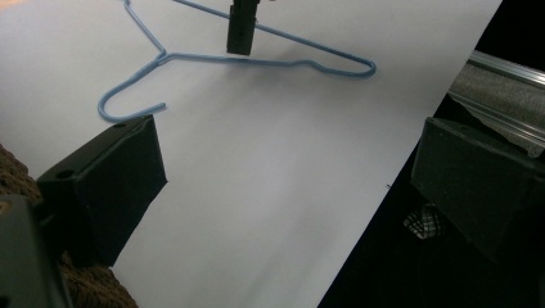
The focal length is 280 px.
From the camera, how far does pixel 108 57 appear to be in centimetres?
29.7

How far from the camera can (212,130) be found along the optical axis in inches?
9.30

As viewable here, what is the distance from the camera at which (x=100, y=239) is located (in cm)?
6.5

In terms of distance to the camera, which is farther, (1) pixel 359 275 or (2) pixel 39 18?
(2) pixel 39 18

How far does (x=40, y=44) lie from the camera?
31.0cm

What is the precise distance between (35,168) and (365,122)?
266 mm

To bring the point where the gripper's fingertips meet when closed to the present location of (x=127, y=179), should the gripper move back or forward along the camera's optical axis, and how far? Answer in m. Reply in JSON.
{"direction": "back", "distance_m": 0.032}

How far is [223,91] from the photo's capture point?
265mm

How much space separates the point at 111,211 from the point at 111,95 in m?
0.232

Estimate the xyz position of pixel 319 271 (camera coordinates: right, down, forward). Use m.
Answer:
(0.028, 0.071, 0.169)

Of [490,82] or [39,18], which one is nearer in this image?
[39,18]

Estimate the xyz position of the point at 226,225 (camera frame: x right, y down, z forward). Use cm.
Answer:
(-3.1, 4.7, 18.6)

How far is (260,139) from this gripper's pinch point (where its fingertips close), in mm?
125

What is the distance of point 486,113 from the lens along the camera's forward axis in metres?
1.058

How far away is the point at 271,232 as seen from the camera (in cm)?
18.3

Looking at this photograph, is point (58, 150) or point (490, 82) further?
point (490, 82)

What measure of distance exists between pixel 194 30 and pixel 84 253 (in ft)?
1.046

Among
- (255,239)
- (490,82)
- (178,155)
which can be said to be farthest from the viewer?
(490,82)

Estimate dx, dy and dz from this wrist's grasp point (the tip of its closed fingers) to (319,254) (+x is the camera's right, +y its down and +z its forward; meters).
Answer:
(0.025, 0.068, 0.067)

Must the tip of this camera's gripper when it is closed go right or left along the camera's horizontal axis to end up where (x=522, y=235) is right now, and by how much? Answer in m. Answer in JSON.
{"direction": "right", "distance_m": 0.052}

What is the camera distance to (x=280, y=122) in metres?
0.243

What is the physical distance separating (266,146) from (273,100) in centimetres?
5.5

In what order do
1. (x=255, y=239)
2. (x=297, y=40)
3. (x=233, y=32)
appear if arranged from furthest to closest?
(x=297, y=40) > (x=233, y=32) > (x=255, y=239)

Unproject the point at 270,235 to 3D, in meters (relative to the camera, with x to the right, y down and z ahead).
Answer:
(-0.001, 0.053, 0.182)

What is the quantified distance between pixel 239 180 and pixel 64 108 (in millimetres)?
179

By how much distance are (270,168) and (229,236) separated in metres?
0.060

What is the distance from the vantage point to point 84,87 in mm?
267
